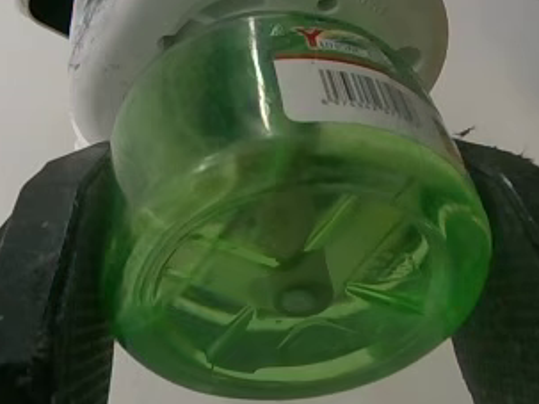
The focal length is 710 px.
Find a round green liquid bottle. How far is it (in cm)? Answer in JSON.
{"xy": [299, 248], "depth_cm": 7.4}
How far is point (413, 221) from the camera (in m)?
0.072
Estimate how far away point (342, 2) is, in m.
0.103
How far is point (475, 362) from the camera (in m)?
0.082
